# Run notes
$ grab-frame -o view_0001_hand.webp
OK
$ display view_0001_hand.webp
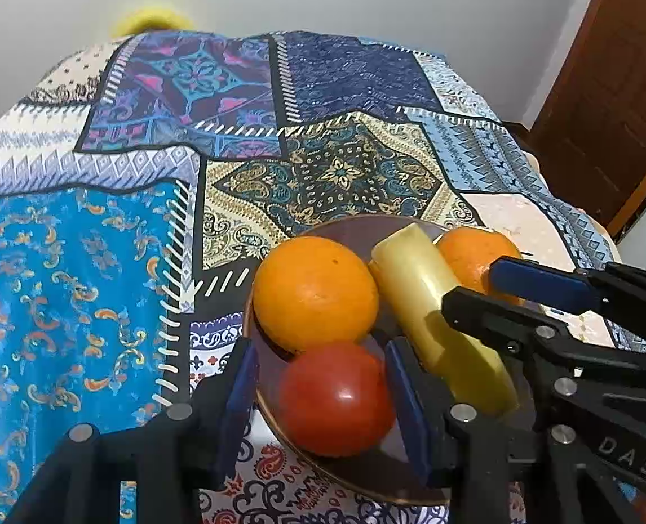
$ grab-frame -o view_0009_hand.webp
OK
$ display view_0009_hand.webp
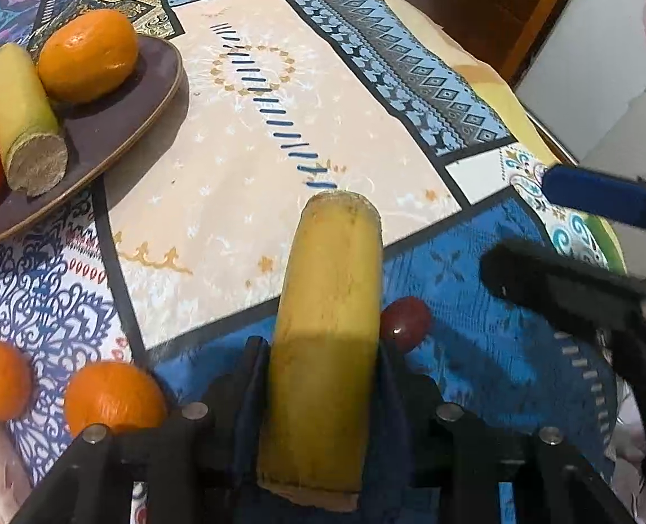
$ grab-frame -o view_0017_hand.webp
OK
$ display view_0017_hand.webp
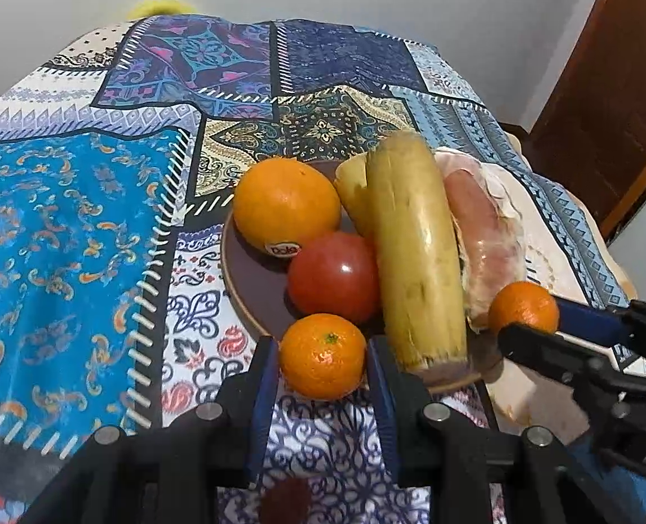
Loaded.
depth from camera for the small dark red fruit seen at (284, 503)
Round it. ~12 centimetres
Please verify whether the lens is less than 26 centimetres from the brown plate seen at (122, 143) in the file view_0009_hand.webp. yes
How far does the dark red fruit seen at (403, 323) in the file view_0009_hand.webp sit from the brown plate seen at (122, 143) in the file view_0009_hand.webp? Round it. ~14 centimetres
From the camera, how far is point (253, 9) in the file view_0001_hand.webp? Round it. ~91 centimetres
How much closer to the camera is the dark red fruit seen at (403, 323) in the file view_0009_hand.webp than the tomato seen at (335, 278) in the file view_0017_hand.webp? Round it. 3 centimetres
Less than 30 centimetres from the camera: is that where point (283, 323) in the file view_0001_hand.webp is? yes
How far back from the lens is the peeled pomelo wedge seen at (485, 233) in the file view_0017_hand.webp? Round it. ~18 centimetres
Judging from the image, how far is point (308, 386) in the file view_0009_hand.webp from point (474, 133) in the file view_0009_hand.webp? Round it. ~19 centimetres
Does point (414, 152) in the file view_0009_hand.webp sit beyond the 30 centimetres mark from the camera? no
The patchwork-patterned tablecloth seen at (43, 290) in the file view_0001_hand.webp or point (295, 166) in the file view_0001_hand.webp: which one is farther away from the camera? point (295, 166) in the file view_0001_hand.webp
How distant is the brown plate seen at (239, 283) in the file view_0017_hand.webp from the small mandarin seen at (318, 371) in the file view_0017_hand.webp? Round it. ~7 centimetres
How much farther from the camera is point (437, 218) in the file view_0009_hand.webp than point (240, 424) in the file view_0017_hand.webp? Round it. 9 centimetres
